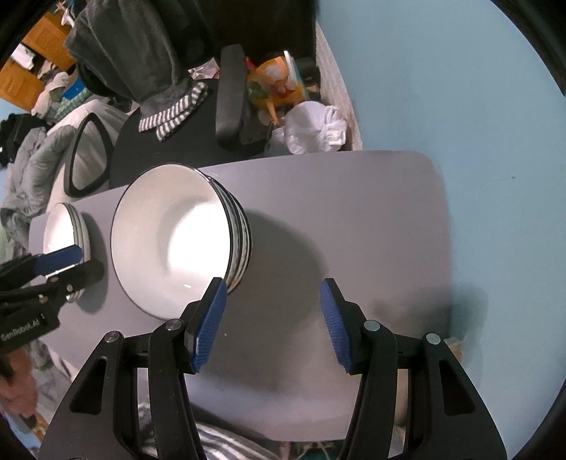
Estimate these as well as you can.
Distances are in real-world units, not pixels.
Input: Between the point at (314, 316) and the point at (376, 335), what's the distance? Reply in plain English.
Output: Looks like 148 mm.
Input: Guess how far the bowls at (177, 240) is from the lens. Reply in plain English.
Output: 186 mm or so.
